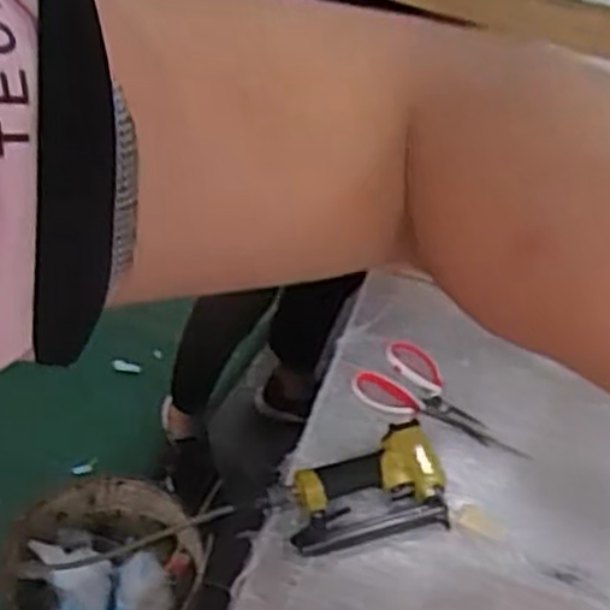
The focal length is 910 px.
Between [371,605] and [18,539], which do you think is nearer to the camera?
[371,605]

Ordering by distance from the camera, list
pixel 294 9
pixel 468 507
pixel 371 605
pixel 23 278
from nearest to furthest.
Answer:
1. pixel 23 278
2. pixel 294 9
3. pixel 371 605
4. pixel 468 507

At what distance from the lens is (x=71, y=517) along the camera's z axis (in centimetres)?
134.2

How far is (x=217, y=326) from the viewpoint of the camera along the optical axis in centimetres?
186.6

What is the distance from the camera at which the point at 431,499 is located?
101.7 cm

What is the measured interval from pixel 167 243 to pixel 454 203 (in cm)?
7.7

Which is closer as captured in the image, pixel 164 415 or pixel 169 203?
pixel 169 203

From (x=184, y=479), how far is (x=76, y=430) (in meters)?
0.30

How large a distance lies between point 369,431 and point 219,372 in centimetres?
84.2

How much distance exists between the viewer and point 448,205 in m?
0.25

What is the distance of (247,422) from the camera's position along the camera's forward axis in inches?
73.98

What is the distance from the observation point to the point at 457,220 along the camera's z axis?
25.0 centimetres

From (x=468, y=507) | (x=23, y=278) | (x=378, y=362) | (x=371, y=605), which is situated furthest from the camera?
(x=378, y=362)

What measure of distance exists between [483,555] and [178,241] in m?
0.83

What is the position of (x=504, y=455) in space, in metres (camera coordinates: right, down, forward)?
(0.242, 0.183, 1.095)

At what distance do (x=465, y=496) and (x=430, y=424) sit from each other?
0.10 meters

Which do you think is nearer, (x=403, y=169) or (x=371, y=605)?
(x=403, y=169)

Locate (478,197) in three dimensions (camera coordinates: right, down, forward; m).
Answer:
(0.045, -0.027, 0.247)

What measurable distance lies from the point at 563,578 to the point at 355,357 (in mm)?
380

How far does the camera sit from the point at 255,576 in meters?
0.95

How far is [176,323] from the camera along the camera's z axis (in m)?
1.88

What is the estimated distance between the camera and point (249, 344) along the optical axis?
6.082 ft

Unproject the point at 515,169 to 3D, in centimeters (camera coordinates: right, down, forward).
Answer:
(5.4, -3.4, 24.1)
